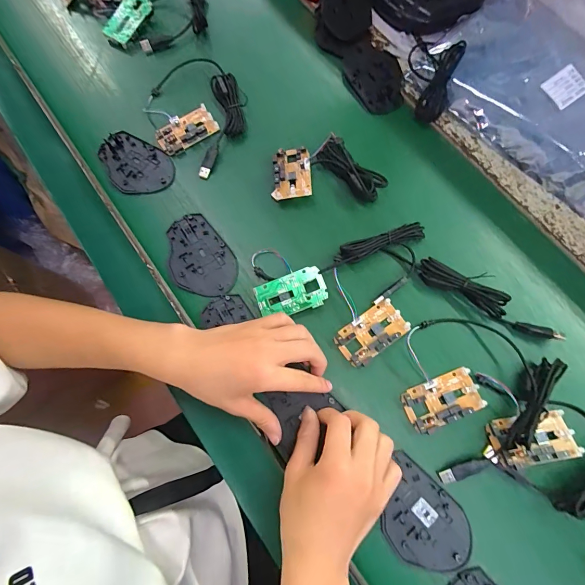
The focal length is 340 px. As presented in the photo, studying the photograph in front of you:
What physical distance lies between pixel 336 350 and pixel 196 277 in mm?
186

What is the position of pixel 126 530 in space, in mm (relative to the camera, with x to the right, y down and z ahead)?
(-166, 238, 342)

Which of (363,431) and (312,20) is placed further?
(312,20)

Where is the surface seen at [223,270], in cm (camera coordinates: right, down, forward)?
(-8.3, -2.6, 41.0)

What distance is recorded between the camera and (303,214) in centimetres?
44.2

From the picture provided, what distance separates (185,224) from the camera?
1.405 ft

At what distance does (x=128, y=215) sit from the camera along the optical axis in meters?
0.443

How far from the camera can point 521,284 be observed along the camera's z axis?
1.302ft

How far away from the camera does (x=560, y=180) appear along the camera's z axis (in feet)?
1.371

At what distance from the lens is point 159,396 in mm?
936

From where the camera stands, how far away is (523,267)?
406mm

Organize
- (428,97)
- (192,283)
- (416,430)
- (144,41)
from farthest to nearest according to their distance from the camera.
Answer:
(144,41)
(428,97)
(192,283)
(416,430)

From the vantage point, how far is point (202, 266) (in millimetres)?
412

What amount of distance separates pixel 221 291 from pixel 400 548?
1.040ft

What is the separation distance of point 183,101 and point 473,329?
19.57 inches

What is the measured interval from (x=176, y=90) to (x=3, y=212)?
3.413 feet

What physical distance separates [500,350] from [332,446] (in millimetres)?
224

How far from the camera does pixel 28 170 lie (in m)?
1.263

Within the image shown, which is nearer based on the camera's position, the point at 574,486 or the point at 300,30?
the point at 574,486

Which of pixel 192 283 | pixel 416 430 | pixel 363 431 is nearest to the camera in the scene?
pixel 363 431

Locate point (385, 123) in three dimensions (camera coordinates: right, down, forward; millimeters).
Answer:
(128, -231, 468)

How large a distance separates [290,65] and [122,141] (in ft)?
0.932

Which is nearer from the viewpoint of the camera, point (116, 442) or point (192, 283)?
point (192, 283)
